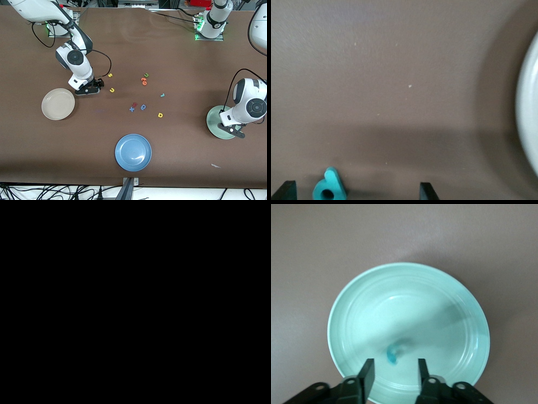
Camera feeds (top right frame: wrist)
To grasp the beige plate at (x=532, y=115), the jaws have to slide right.
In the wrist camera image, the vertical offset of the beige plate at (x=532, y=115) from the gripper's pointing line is 6 cm up.
